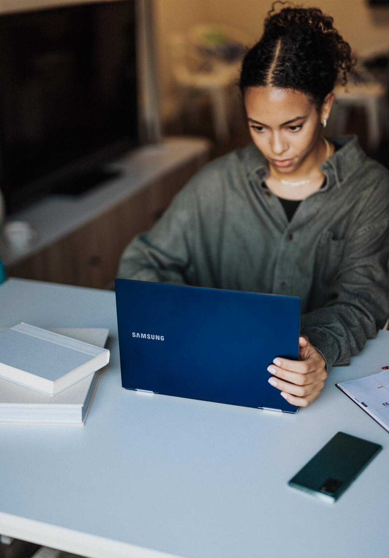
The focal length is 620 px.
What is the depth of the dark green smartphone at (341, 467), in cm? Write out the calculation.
Edge pixels: (288, 484), (381, 446)
Real size across the view ≈ 15.1 cm
Size in the image = √((381 - 288)² + (484 - 446)²) = 100 px
Distance = focal length × real size / size in the image = 620 × 15.1 / 100 = 93.6 cm
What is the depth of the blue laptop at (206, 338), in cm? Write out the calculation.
Edge pixels: (118, 337), (298, 355)
Real size across the view ≈ 30.3 cm
Size in the image = √((298 - 118)² + (355 - 337)²) = 181 px
Distance = focal length × real size / size in the image = 620 × 30.3 / 181 = 103.8 cm
